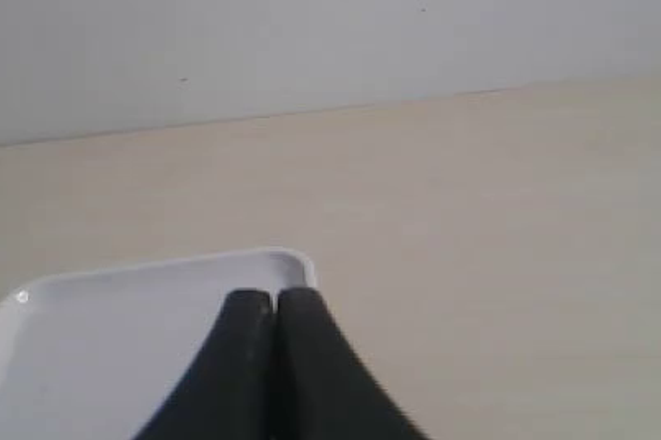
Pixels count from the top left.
- the depth at the tray seen at (73, 394)?
A) 42 cm B) 23 cm
- A
- In the gripper's frame, what is the left/right and up/down move toward the tray seen at (73, 394)?
A) 10 cm left and 20 cm down B) 10 cm right and 20 cm up C) 10 cm left and 20 cm up D) 10 cm right and 20 cm down
- A
